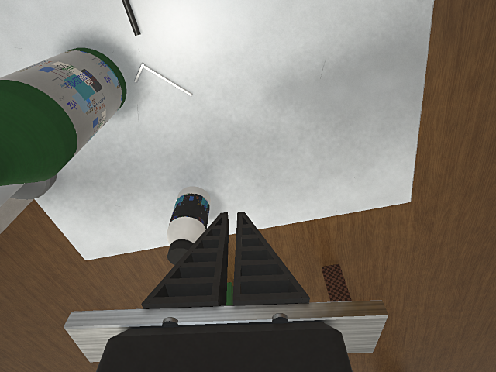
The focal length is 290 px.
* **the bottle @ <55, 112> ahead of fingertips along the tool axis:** 8.2 centimetres
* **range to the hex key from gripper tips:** 21.8 centimetres
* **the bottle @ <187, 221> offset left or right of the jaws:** 5.9 centimetres to the left
